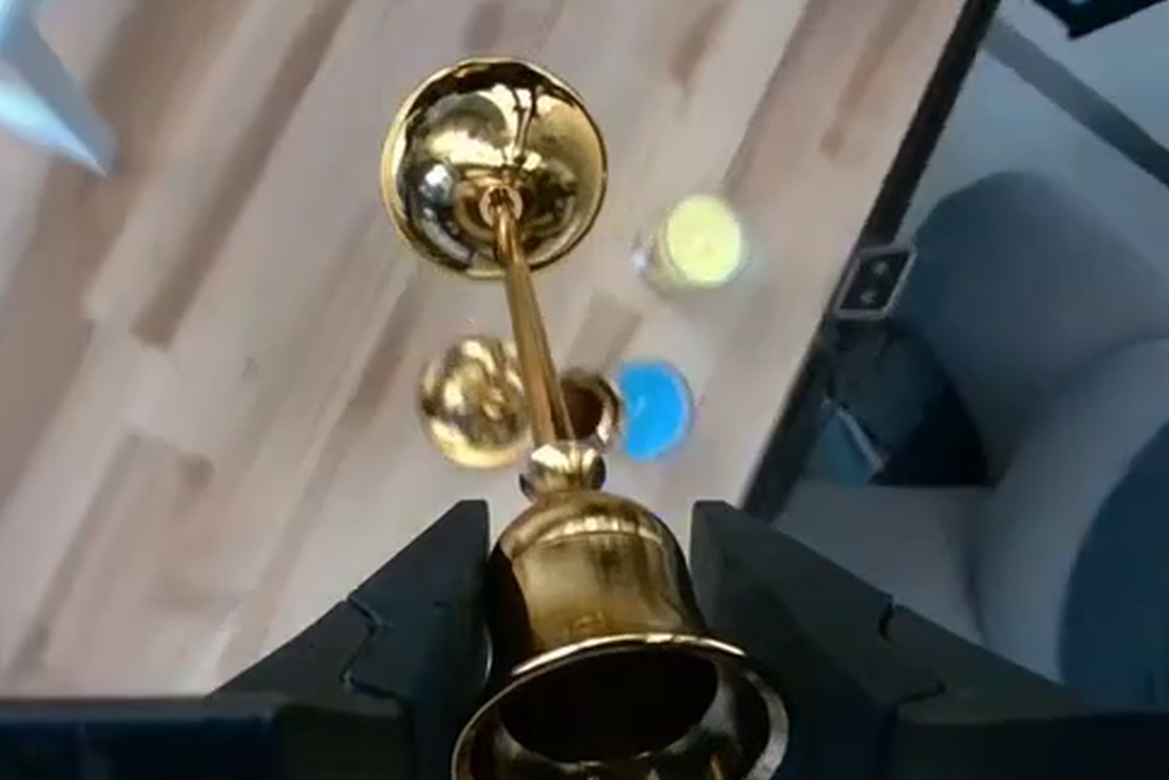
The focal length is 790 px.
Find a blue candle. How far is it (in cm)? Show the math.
Position in the image: (653, 390)
Endpoints: (652, 364), (659, 458)
Apparent span = sqrt((659 - 652)^2 + (458 - 364)^2) = 94 px
True span: about 4.9 cm
Depth = focal length * true span / apparent span = 790 * 4.9 / 94 = 41.2 cm
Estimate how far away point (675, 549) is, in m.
0.093
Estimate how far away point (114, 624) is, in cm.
38.2
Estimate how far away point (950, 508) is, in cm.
75.9
